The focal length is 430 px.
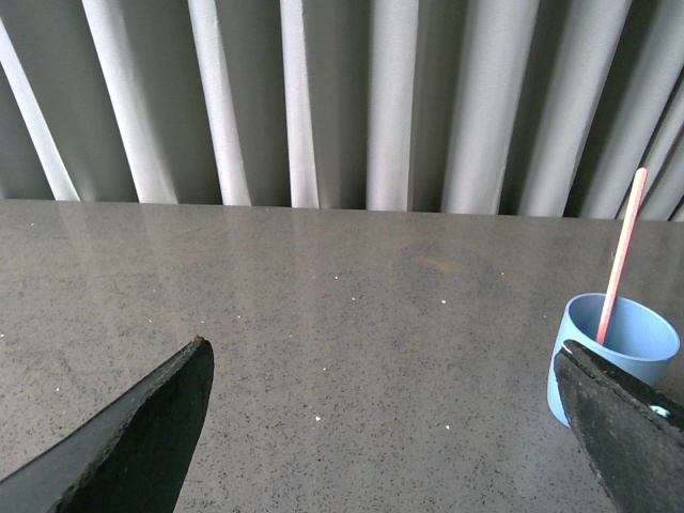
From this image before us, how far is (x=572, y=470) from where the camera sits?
333 mm

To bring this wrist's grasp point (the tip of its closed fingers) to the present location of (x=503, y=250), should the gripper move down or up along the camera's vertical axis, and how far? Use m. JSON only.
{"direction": "up", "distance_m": 0.039}

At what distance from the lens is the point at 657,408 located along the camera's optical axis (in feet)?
0.244

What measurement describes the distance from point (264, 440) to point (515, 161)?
1.952 feet

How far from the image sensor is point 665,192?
0.696 metres

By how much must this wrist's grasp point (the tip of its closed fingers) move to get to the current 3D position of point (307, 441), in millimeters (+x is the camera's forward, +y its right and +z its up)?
(251, -37, -127)

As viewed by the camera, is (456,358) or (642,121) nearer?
(456,358)

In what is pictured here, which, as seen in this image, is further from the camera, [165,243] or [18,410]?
[165,243]

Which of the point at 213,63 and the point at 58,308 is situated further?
the point at 213,63

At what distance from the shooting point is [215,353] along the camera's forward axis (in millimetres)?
441

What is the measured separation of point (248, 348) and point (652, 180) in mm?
680

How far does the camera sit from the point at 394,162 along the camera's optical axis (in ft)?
2.274

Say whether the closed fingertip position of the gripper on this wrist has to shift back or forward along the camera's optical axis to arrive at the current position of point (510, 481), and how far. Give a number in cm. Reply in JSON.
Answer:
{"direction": "forward", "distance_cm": 22.3}

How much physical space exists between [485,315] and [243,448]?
30.4 centimetres

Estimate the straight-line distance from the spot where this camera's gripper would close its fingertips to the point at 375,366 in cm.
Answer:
33.7

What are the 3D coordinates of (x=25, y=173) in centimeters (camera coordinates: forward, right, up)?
(76.0, -56.9, 16.0)

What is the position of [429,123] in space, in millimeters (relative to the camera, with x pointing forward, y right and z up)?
(670, 138, 219)

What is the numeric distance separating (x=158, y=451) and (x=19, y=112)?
84.0 cm

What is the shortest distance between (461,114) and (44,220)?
70.6 cm

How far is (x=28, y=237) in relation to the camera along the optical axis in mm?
661

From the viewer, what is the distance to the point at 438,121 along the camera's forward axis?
678mm

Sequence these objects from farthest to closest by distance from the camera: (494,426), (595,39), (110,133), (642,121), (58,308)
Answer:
(110,133) > (642,121) > (595,39) > (58,308) > (494,426)

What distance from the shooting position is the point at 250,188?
73.4cm

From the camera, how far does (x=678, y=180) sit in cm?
68.2

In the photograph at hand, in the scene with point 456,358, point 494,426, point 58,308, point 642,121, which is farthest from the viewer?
point 642,121

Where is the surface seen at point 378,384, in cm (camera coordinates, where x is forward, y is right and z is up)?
(40.7, 3.6, -11.6)

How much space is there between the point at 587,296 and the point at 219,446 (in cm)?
33.1
